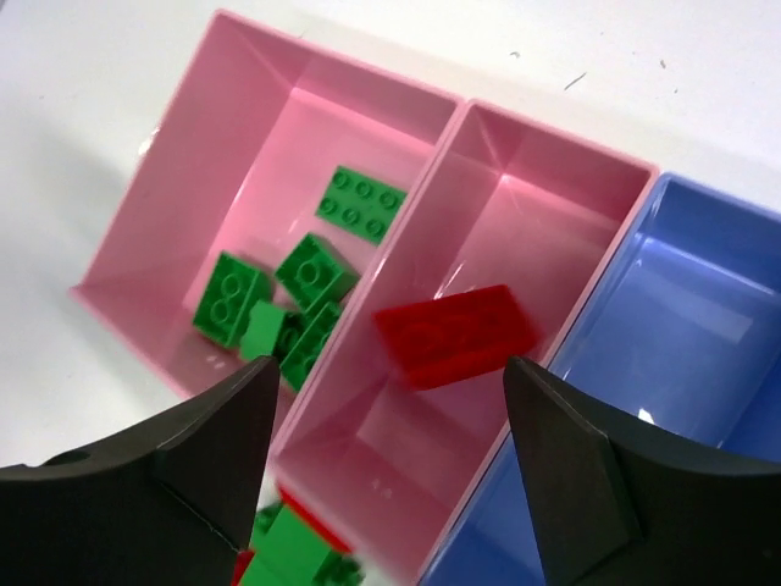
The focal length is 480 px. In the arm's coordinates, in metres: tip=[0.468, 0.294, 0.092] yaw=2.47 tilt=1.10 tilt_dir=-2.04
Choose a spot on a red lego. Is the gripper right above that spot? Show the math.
Red lego: pixel (446, 341)
Where the gripper would land: (430, 375)
Gap right in the image ≈ 0.004 m
Gap up in the image ≈ 0.014 m
Image right, in the arm's axes = (cos(yaw), sin(yaw)) = (cos(2.47), sin(2.47)) = (-0.783, 0.622)
Image up, in the arm's axes = (-sin(yaw), cos(yaw)) = (-0.622, -0.783)
Move = gap right · image right + gap up · image up = 0.004 · (-0.783, 0.622) + 0.014 · (-0.622, -0.783) = (-0.012, -0.008) m
Goal = tip + move = (0.468, 0.294) + (-0.012, -0.008) = (0.456, 0.286) m
Distance to move = √((-0.012)² + (-0.008)²) = 0.014 m
Lined up (within 0.02 m)? 0.014 < 0.02, so yes
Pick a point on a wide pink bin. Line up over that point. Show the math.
Wide pink bin: pixel (525, 206)
Where the gripper would land: (430, 375)
Gap right in the image ≈ 0.035 m
Gap up in the image ≈ 0.083 m
Image right, in the arm's axes = (cos(yaw), sin(yaw)) = (cos(2.47), sin(2.47)) = (-0.783, 0.622)
Image up, in the arm's axes = (-sin(yaw), cos(yaw)) = (-0.622, -0.783)
Move = gap right · image right + gap up · image up = 0.035 · (-0.783, 0.622) + 0.083 · (-0.622, -0.783) = (-0.079, -0.043) m
Goal = tip + move = (0.468, 0.294) + (-0.079, -0.043) = (0.389, 0.251) m
Distance to move = √((-0.079)² + (-0.043)²) = 0.090 m
Lined up before moving (within 0.02 m)? 0.090 ≥ 0.02, so no
